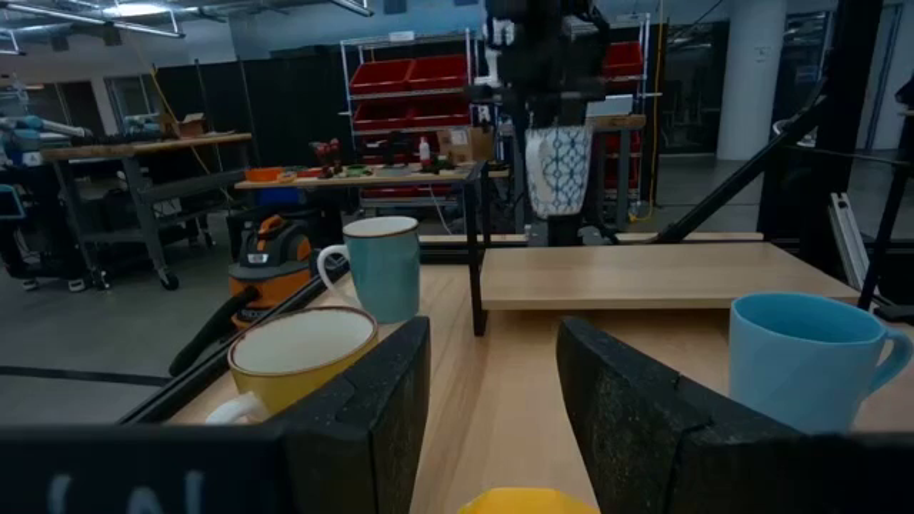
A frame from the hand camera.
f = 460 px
distance, fingertips to the pale teal mug @ x=833, y=370 ... 30.5 centimeters.
viewer distance to the yellow mug @ x=293, y=351 ... 28.8 centimeters.
the yellow mug @ x=293, y=351 lateral displacement ... 11.5 centimeters left.
